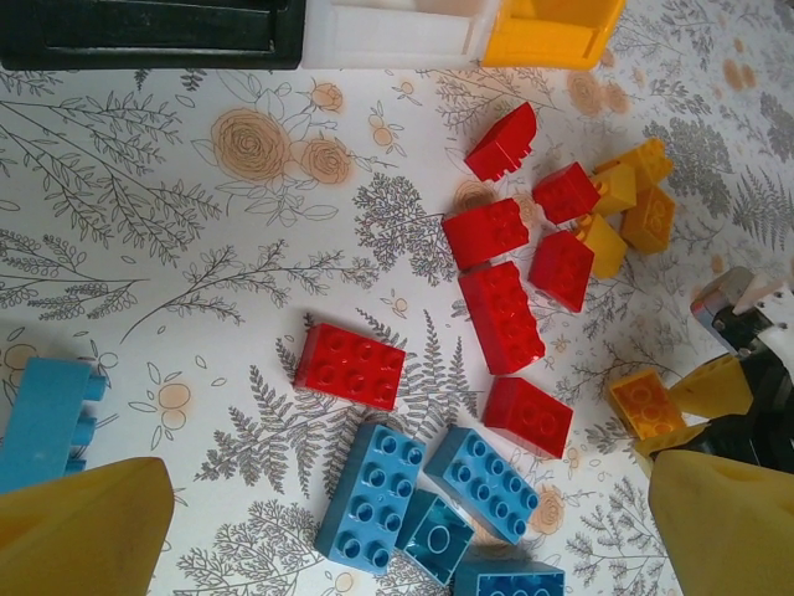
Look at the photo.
Once the picture is given a quarter turn to the left, is the light blue lego at pixel (45,425) positioned higher or lower than the blue brick at pixel (356,537)?
a: higher b: lower
b: lower
Which side of the light blue lego at pixel (45,425), right or left in the camera view, faces away from the blue brick at pixel (356,537)?
a: left b: right
a: left
